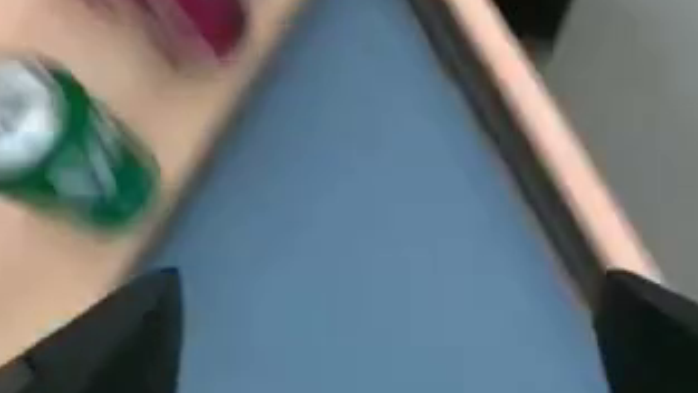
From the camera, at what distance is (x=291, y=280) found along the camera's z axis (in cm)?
43.4

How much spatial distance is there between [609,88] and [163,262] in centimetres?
106.2

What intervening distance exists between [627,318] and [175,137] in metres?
0.36

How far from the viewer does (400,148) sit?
1.478 ft

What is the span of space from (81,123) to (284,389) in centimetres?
19.4

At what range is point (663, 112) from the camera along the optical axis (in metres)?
1.28

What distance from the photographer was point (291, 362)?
1.377 ft

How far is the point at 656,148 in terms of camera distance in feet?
4.14

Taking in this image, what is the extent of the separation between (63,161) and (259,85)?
7.10 inches

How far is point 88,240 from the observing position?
40.9cm

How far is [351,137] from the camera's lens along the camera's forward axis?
0.46 metres

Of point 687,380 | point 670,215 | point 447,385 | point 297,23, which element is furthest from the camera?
point 670,215

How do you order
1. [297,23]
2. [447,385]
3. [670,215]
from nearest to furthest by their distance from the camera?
[447,385] < [297,23] < [670,215]

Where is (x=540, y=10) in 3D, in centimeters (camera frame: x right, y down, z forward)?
(29.3, -28.6, 110.6)

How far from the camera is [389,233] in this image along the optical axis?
0.44 meters

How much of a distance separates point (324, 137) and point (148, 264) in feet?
0.44

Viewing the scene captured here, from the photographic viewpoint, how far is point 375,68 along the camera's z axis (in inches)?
18.39

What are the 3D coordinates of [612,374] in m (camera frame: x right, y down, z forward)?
(0.036, 0.024, 0.101)

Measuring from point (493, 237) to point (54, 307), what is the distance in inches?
10.00

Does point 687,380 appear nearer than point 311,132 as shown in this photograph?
Yes

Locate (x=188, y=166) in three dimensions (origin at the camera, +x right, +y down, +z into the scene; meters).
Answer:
(-0.093, -0.018, 0.416)

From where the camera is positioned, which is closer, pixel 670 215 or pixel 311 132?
pixel 311 132
